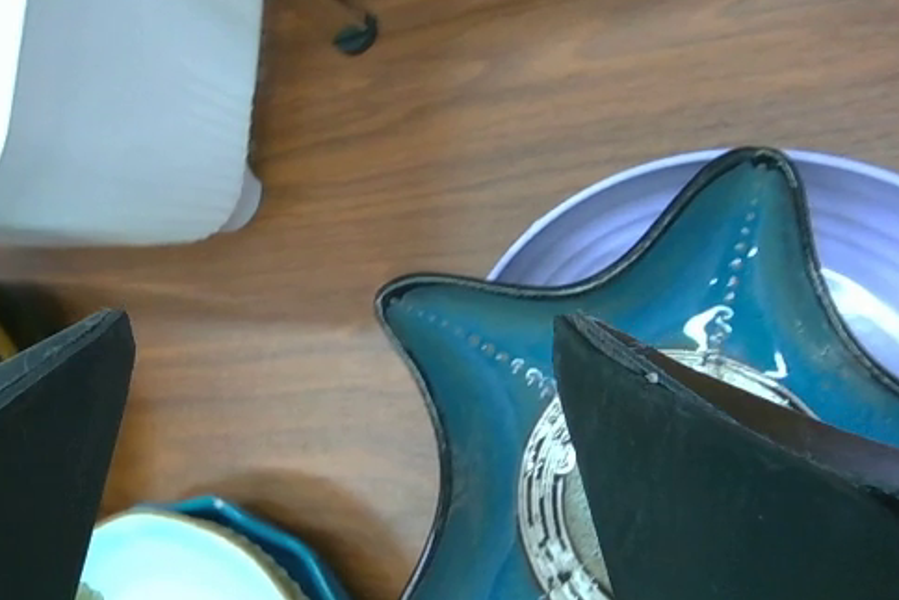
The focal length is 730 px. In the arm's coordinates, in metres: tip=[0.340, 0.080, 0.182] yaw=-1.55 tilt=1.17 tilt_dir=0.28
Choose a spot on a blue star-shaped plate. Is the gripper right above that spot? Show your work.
Blue star-shaped plate: pixel (517, 411)
Where the gripper would land: (531, 356)
Gap right in the image ≈ -0.008 m
Gap up in the image ≈ -0.019 m
Image right, in the arm's axes = (cos(yaw), sin(yaw)) = (cos(-1.55), sin(-1.55)) = (0.021, -1.000)
Image up, in the arm's axes = (-sin(yaw), cos(yaw)) = (1.000, 0.021)
Move = gap right · image right + gap up · image up = -0.008 · (0.021, -1.000) + (-0.019) · (1.000, 0.021) = (-0.019, 0.008) m
Target = tip + move = (0.340, 0.080) + (-0.019, 0.008) = (0.321, 0.088) m
Distance to move = √((-0.019)² + 0.008²) = 0.021 m
Lined up (within 0.02 m)? 0.021 ≥ 0.02, so no
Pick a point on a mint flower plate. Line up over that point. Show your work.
Mint flower plate: pixel (201, 597)
Where the gripper would land: (531, 356)
Gap right in the image ≈ -0.154 m
Gap up in the image ≈ -0.101 m
Image right, in the arm's axes = (cos(yaw), sin(yaw)) = (cos(-1.55), sin(-1.55)) = (0.021, -1.000)
Image up, in the arm's axes = (-sin(yaw), cos(yaw)) = (1.000, 0.021)
Move = gap right · image right + gap up · image up = -0.154 · (0.021, -1.000) + (-0.101) · (1.000, 0.021) = (-0.104, 0.152) m
Target = tip + move = (0.340, 0.080) + (-0.104, 0.152) = (0.236, 0.232) m
Distance to move = √((-0.104)² + 0.152²) = 0.184 m
Lined up before the move (within 0.02 m)? 0.184 ≥ 0.02, so no
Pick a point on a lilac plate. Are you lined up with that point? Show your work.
Lilac plate: pixel (851, 216)
Where the gripper would land: (531, 356)
Gap right in the image ≈ 0.102 m
Gap up in the image ≈ 0.042 m
Image right, in the arm's axes = (cos(yaw), sin(yaw)) = (cos(-1.55), sin(-1.55)) = (0.021, -1.000)
Image up, in the arm's axes = (-sin(yaw), cos(yaw)) = (1.000, 0.021)
Move = gap right · image right + gap up · image up = 0.102 · (0.021, -1.000) + 0.042 · (1.000, 0.021) = (0.044, -0.101) m
Target = tip + move = (0.340, 0.080) + (0.044, -0.101) = (0.384, -0.021) m
Distance to move = √(0.044² + (-0.101)²) = 0.110 m
Lined up (within 0.02 m)? 0.110 ≥ 0.02, so no
